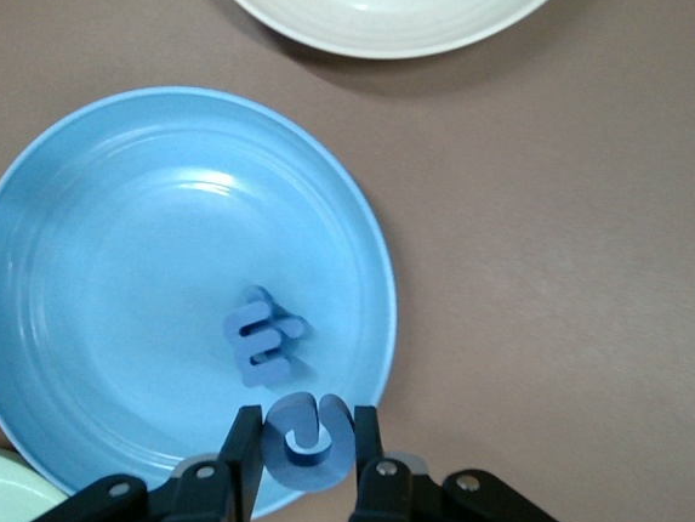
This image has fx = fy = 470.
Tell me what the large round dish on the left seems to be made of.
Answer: Probably glossy plastic
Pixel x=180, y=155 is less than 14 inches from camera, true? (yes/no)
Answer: Yes.
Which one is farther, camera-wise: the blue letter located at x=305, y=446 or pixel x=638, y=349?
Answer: pixel x=638, y=349
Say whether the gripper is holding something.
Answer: Yes, it is.
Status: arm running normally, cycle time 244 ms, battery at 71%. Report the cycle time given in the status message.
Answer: The cycle time is 244 ms.
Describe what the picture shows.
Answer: A black gripper holds a blue curved piece near the edge of a blue plate that has another blue squiggly piece on it, with parts of a white dish and a pale green dish also in view on a brownish surface.
